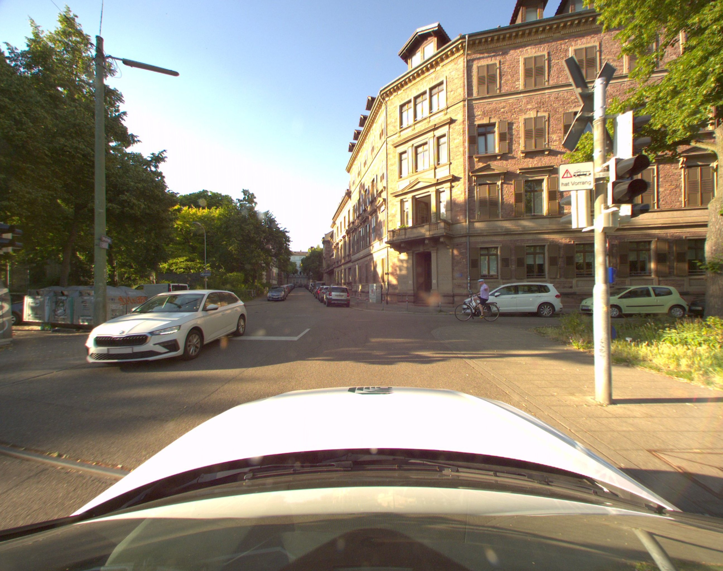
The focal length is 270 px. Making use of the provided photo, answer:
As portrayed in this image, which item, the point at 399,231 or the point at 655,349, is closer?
the point at 655,349

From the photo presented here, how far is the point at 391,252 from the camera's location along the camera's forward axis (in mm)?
21300

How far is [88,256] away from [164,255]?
45.7 feet

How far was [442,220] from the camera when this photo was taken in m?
17.1

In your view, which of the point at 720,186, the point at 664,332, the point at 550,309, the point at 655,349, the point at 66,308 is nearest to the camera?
the point at 655,349

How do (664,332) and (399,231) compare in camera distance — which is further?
(399,231)

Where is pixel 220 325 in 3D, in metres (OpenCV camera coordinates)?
(-3.71, 1.05, 6.86)

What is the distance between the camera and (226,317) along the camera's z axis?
7.19 metres

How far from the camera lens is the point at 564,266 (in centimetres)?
1604

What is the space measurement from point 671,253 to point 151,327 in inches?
918

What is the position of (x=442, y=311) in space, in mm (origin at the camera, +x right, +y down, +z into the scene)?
(4237, 1511, 15131)

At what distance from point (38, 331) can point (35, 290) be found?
10.1ft

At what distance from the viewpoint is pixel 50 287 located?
10433 millimetres

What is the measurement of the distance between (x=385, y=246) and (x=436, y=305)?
24.5 feet

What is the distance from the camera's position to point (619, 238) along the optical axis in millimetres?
15490

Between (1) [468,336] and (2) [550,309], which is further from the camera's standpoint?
(2) [550,309]

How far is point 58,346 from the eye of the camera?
6.60 m

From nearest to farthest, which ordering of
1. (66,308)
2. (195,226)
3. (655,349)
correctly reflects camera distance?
(655,349) < (66,308) < (195,226)

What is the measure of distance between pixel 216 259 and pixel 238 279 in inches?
164

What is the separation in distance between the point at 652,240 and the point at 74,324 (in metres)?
27.7

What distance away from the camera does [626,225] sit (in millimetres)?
15350

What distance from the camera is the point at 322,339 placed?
6963mm

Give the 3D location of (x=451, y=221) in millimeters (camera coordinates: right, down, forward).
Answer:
(5558, -4044, 17714)
